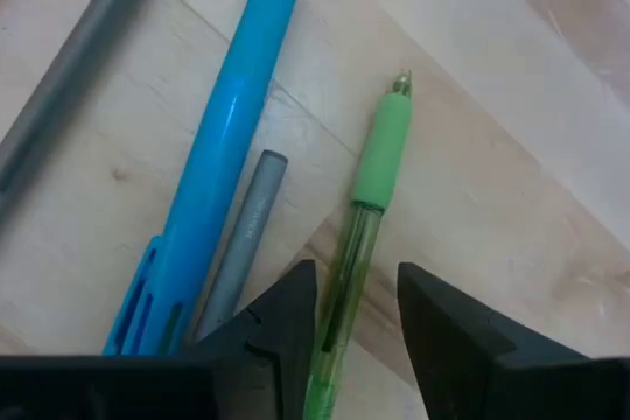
Question: If you crop this photo from the top edge downward, is the grey pen at (239,239) the last of the two to be cut away, compared with the blue pen at (212,175)?
Answer: yes

Question: If an object at the centre and the blue pen at (212,175) were listed from left to right, would the blue pen at (212,175) be listed after or before the centre object?
Answer: before

